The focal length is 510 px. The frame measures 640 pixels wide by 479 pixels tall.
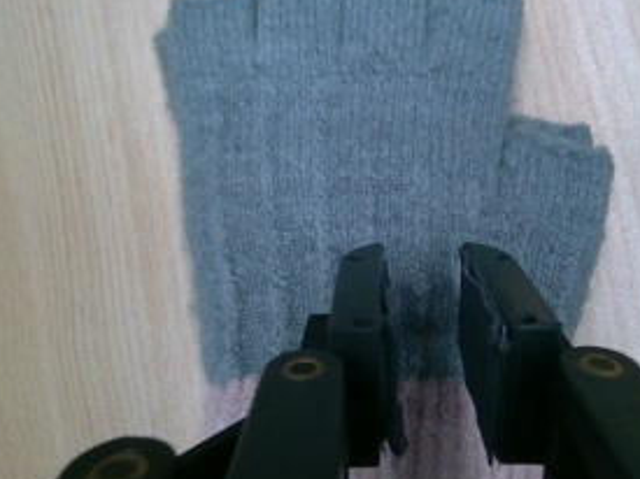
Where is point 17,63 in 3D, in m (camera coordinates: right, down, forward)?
(-0.085, -0.050, 0.155)

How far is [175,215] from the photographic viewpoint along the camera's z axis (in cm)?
14.8

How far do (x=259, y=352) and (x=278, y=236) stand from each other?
3.3 centimetres

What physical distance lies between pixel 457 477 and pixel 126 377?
0.097 meters

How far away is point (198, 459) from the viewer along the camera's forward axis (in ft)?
0.210

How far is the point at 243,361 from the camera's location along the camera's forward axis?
0.143m

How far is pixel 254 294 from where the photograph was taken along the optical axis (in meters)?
0.141

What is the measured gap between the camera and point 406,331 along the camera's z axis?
0.121 meters

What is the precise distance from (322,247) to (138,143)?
0.062 meters

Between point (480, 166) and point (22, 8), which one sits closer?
point (480, 166)

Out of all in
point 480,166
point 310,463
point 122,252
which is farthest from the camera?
point 122,252

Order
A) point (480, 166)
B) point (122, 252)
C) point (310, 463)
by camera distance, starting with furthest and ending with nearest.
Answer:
point (122, 252) > point (480, 166) > point (310, 463)

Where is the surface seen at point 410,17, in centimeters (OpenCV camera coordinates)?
(2.4, -5.8, 13.1)

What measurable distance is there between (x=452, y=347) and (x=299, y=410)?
69 millimetres

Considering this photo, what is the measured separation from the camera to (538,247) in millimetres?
126

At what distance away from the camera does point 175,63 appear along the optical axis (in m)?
0.146

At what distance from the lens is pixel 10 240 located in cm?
15.6

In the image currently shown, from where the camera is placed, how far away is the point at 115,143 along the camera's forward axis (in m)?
0.151

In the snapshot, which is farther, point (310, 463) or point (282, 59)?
point (282, 59)

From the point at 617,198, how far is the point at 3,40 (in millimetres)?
178

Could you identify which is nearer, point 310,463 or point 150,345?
point 310,463

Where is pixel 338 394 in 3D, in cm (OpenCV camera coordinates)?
(0.3, 2.0, 6.4)
